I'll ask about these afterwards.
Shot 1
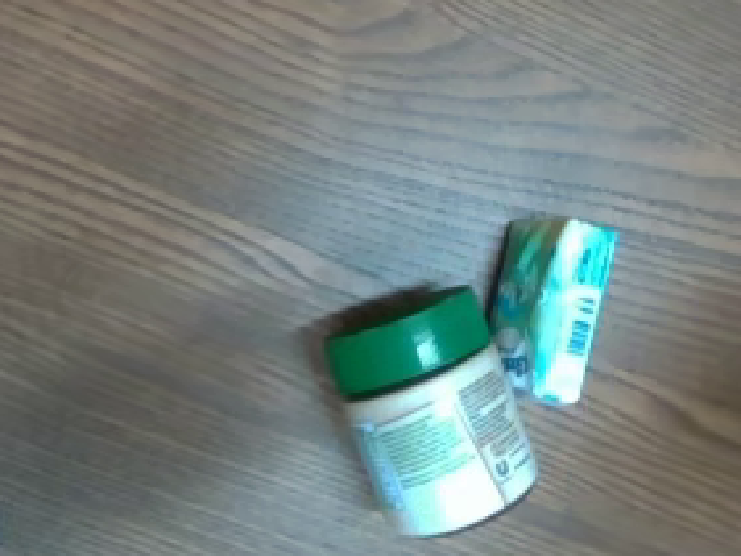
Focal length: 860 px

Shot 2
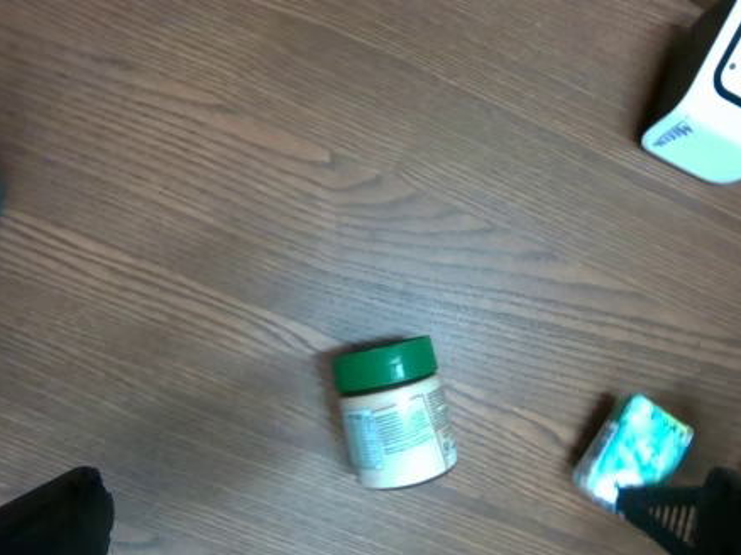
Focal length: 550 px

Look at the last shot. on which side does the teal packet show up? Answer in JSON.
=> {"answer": "right"}
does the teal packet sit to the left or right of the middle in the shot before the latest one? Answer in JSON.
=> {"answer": "right"}
